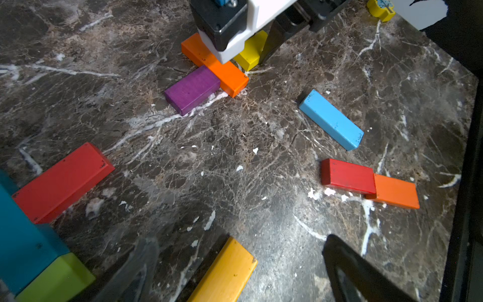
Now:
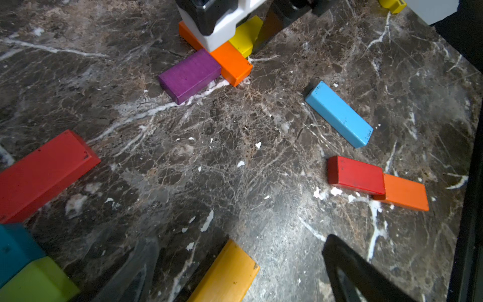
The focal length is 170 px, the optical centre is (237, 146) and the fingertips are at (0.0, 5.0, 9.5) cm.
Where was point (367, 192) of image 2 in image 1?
[359, 192]
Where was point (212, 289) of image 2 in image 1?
[214, 281]
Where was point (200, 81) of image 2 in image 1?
[201, 94]
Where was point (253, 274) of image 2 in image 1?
[252, 268]
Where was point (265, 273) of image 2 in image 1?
[264, 268]
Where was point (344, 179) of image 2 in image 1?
[336, 180]
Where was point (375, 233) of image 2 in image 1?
[368, 230]
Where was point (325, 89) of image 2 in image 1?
[316, 97]
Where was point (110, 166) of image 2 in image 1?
[123, 173]
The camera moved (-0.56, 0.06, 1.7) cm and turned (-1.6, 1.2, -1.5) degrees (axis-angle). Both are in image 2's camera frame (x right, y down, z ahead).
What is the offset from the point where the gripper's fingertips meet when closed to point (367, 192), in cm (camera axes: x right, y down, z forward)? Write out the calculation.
Match in image 1: (359, 192)
Lens distortion: small
Corrected for the turn = (359, 192) rotated by (1.6, -1.2, 1.5) degrees = (352, 189)
Parallax in x = 352 - 367 = -15 px
Pixels from centre = 352 - 237 = 115 px
Depth = (focal length * move right - pixels from centre * move ahead) / parallax = (170 * (-0.56) - 115 * 1.7) / (-15) = (-95.2 - 195.5) / (-15) = -290.7 / (-15) = 19.4 cm
Right of the camera: about 14.9 cm
Down from the camera: about 4.9 cm
From the fingertips = (right, down, depth) - fingertips = (14.9, 4.9, 19.4) - (0.0, 5.0, 9.5) = (14.9, -0.1, 9.9) cm
Between the fingers? no
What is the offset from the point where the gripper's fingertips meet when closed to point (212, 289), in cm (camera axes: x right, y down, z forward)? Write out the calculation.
Match in image 1: (214, 281)
Lens distortion: small
Corrected for the turn = (214, 281) rotated by (1.6, -1.2, 1.5) degrees = (207, 273)
Parallax in y = 273 - 289 = -16 px
Pixels from centre = 273 - 146 = 127 px
Depth = (focal length * move down - pixels from centre * move ahead) / parallax = (170 * 0.06 - 127 * 1.7) / (-16) = (10.2 - 215.9) / (-16) = -205.7 / (-16) = 12.9 cm
Right of the camera: about -1.9 cm
Down from the camera: about 10.2 cm
From the fingertips = (right, down, depth) - fingertips = (-1.9, 10.2, 12.9) - (0.0, 5.0, 9.5) = (-1.9, 5.2, 3.4) cm
Between the fingers? no
